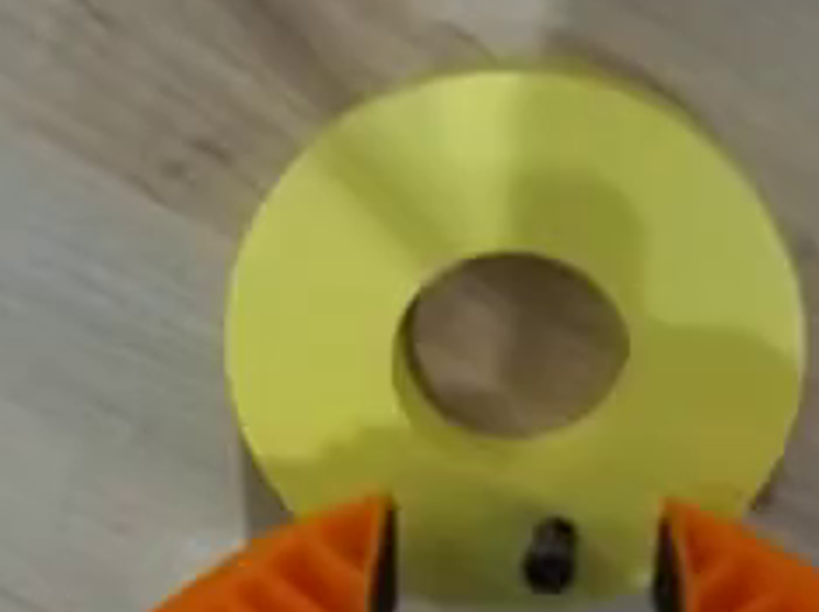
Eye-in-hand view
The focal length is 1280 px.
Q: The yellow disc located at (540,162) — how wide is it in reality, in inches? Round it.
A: 3 inches.
